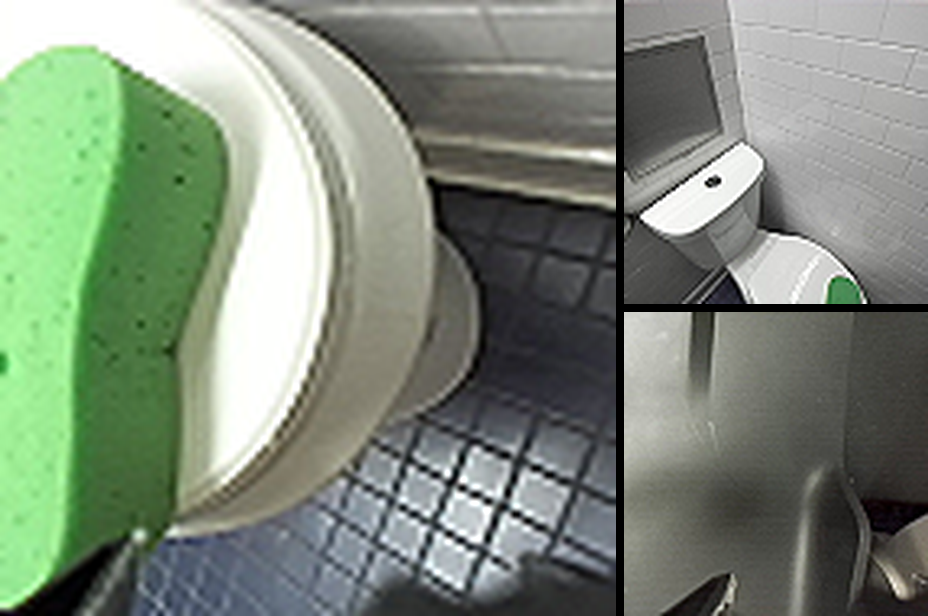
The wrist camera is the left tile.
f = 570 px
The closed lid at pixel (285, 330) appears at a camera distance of 0.231 meters.
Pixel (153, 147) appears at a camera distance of 0.216 meters.
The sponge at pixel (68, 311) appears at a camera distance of 0.205 meters.
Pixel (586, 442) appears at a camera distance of 0.588 meters.
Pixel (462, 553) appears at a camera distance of 0.629 meters.
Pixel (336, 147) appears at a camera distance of 0.259 meters.
